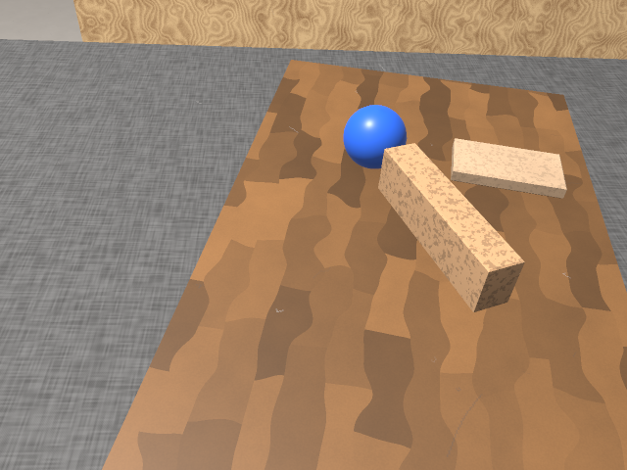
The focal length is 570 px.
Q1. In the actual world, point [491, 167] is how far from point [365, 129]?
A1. 3.4 in

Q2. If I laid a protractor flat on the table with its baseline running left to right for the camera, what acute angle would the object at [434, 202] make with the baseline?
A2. 68°

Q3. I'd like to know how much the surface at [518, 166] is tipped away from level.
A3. 0°

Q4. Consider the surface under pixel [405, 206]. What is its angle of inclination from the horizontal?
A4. 90°

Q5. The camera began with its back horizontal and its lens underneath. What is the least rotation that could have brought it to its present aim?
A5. 48°

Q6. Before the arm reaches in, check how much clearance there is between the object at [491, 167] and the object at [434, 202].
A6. 1.1 in

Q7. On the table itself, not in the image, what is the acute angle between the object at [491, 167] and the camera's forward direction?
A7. 81°

